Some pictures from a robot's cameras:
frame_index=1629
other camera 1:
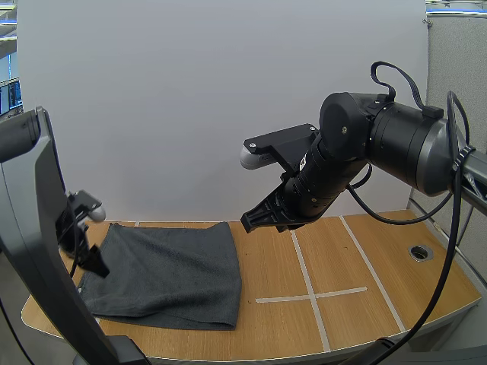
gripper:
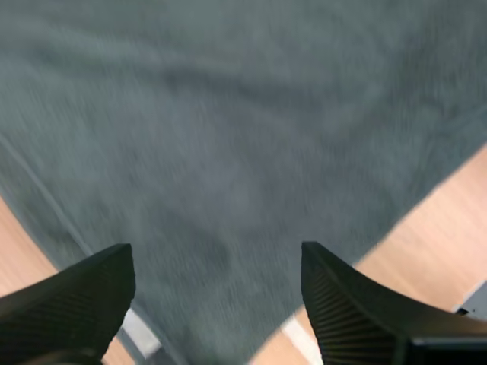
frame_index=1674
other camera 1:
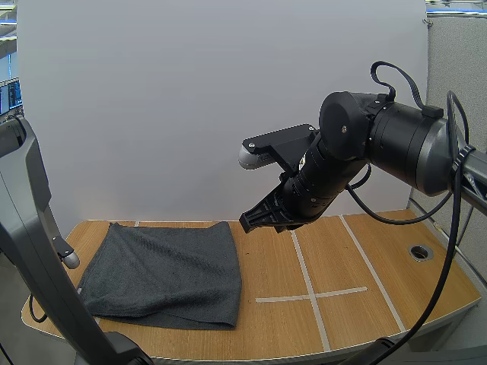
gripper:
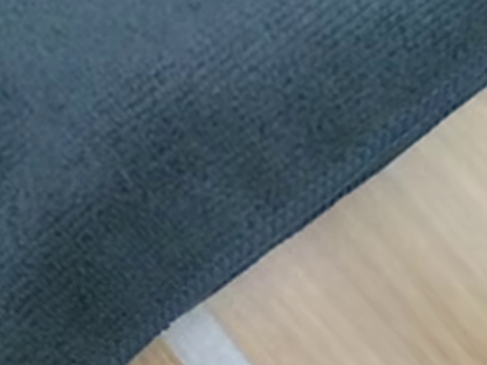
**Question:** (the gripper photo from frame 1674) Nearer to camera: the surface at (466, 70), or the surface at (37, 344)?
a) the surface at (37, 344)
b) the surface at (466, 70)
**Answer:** a

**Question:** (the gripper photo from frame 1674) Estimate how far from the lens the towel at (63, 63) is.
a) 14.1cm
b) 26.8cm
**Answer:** a

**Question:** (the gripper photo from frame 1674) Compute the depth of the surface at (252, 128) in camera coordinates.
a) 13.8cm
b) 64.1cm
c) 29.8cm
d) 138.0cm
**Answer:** a

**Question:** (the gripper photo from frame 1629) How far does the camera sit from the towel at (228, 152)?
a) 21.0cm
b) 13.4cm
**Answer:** a

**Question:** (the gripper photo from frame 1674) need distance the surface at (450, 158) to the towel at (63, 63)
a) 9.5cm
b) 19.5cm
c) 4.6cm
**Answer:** a

